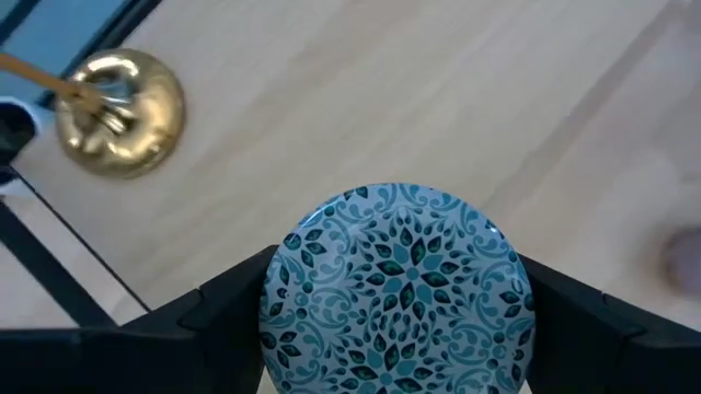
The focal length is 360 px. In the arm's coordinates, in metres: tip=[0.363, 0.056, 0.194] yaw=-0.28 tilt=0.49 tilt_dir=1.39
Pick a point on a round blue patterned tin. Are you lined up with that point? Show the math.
Round blue patterned tin: at (397, 287)
Where the gripper would land: (386, 262)
Offset right in the image ≈ 0.001 m
Offset up in the image ≈ -0.005 m
Image right, in the arm's axes = (cos(yaw), sin(yaw)) = (cos(-0.28), sin(-0.28)) = (0.961, -0.276)
Image up, in the arm's axes = (-sin(yaw), cos(yaw)) = (0.276, 0.961)
Move = offset right · image right + offset up · image up = 0.001 · (0.961, -0.276) + (-0.005) · (0.276, 0.961) = (0.000, -0.005) m
New position = tip + move = (0.363, 0.056) + (0.000, -0.005) = (0.363, 0.051) m
Distance to move = √(0.000² + (-0.005)²) = 0.005 m
Lined up (within 0.02 m)? 0.005 < 0.02, so yes
